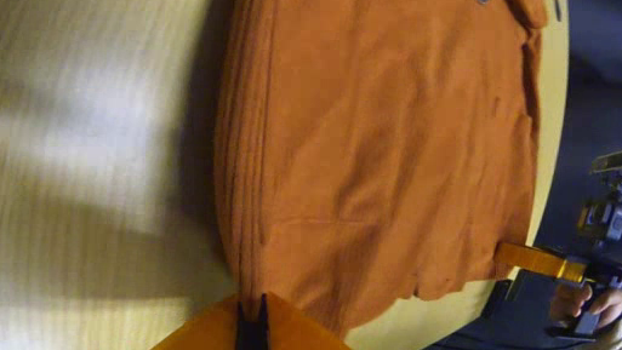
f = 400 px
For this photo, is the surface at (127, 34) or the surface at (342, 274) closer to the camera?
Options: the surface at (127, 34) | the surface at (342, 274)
the surface at (127, 34)
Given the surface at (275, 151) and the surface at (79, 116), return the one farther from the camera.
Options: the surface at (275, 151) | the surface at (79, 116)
the surface at (275, 151)
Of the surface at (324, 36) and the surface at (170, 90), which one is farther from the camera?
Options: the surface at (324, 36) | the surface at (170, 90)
the surface at (324, 36)
